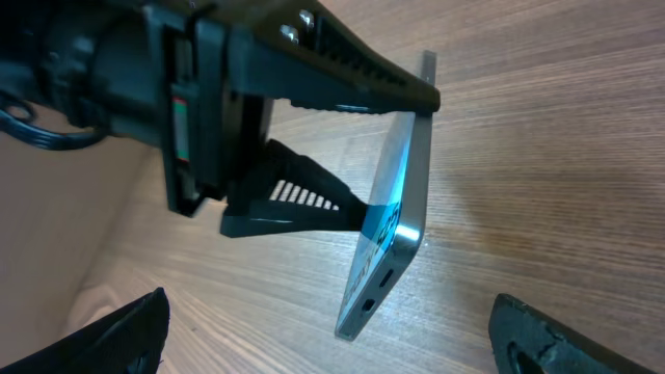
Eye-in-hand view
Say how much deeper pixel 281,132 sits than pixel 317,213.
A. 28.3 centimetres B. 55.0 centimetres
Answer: A.
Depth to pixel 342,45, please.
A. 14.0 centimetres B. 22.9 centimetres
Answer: A.
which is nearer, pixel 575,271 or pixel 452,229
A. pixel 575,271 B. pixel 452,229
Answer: A.
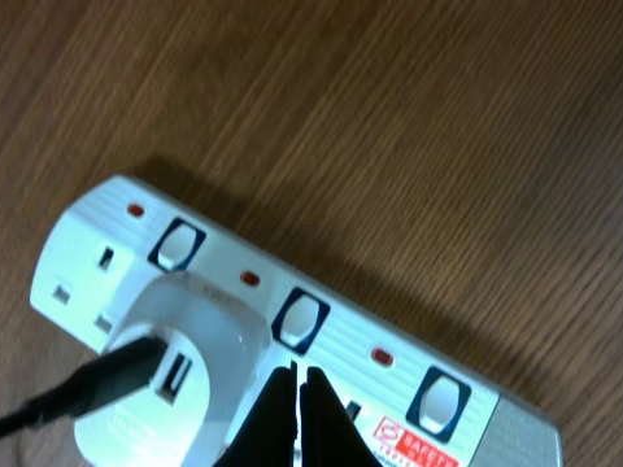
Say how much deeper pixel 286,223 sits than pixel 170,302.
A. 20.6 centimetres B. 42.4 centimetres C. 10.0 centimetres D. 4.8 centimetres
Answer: D.
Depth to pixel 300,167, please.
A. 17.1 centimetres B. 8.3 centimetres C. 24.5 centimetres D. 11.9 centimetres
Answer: A.
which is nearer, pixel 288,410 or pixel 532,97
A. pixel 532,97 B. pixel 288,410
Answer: B.
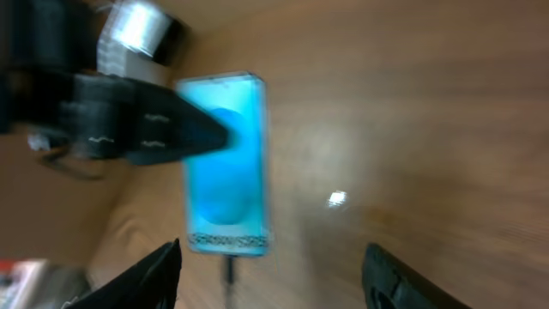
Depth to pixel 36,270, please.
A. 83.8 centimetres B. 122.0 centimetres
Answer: B.
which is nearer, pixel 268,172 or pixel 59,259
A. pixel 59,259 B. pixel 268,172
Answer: B.
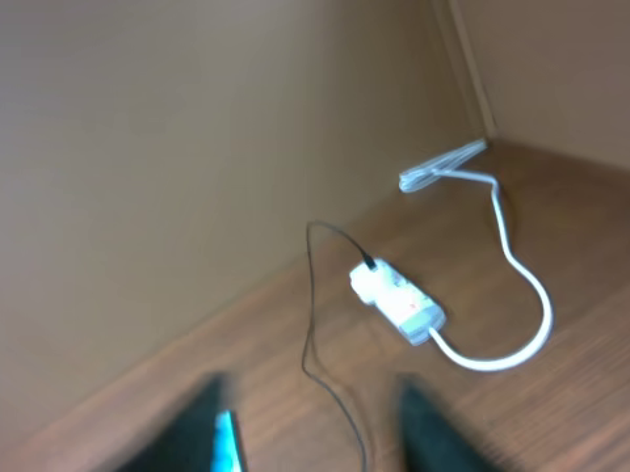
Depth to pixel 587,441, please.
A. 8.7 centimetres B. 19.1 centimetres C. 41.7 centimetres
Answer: C.
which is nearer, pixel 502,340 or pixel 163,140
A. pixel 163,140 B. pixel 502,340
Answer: B.
